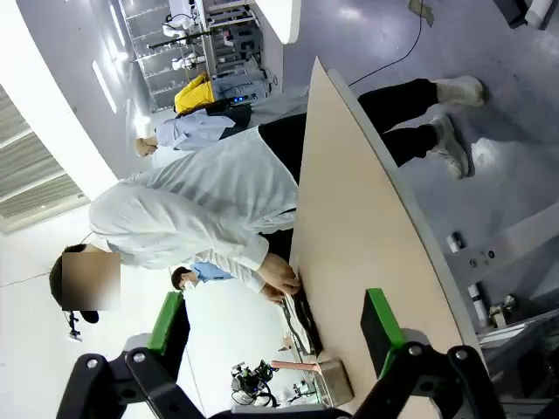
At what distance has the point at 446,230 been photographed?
4.460 ft

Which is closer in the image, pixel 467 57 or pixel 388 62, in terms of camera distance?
pixel 467 57

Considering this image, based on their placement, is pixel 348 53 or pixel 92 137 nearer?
pixel 348 53

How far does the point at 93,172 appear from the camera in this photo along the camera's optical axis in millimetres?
3913

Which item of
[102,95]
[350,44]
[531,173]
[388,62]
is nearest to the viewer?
[531,173]

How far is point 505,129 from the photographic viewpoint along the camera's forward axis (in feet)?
2.891

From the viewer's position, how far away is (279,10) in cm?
48.8

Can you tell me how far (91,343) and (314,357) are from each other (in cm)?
453.8

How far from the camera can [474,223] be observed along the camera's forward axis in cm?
115.3

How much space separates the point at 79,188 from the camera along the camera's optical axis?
4.420 meters

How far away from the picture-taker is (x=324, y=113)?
40.1cm

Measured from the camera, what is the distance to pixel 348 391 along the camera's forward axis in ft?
2.104

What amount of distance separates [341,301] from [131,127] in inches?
213.55

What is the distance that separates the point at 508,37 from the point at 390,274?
38.95 inches

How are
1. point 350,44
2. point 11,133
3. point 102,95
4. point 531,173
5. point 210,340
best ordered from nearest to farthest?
point 531,173 < point 350,44 < point 11,133 < point 102,95 < point 210,340

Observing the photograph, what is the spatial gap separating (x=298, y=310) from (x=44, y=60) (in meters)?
3.447

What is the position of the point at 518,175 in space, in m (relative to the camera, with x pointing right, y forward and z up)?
(0.819, 0.871, 0.136)

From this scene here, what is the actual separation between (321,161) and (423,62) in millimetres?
1100

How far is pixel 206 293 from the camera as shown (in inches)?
195.67

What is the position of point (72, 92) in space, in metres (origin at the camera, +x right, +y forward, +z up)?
(-2.501, 3.026, 1.471)

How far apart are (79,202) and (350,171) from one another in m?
5.483

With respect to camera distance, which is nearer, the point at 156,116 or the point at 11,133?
the point at 11,133

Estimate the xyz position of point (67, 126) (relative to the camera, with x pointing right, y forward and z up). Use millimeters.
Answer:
(-2574, 3109, 1065)
